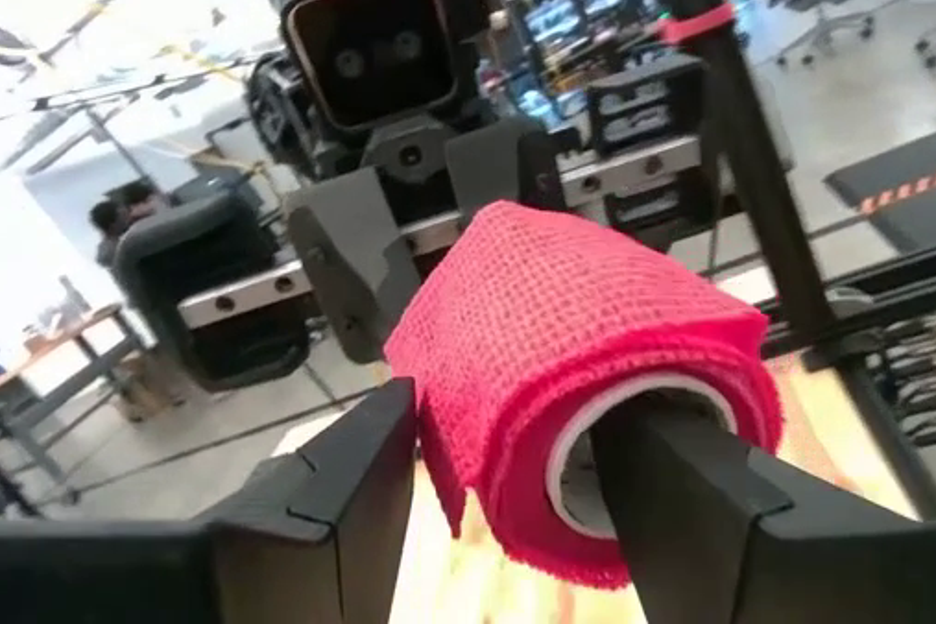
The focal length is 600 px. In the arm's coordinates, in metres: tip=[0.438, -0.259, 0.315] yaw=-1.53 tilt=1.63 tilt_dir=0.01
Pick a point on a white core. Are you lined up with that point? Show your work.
White core: pixel (584, 462)
Going straight down, the gripper lands at: (510, 401)
Gap right in the image ≈ 0.007 m
Gap up in the image ≈ -0.017 m
Image right, in the arm's axes = (cos(yaw), sin(yaw)) = (cos(-1.53), sin(-1.53)) = (0.041, -0.999)
Image up, in the arm's axes = (-sin(yaw), cos(yaw)) = (0.999, 0.041)
Move = gap right × image right + gap up × image up = 0.007 × (0.041, -0.999) + (-0.017) × (0.999, 0.041) = (-0.017, -0.008) m
Goal = tip + move = (0.438, -0.259) + (-0.017, -0.008) = (0.421, -0.267) m
Length of the move = √((-0.017)² + (-0.008)²) = 0.019 m
Lined up (within 0.02 m)? 0.019 < 0.02, so yes
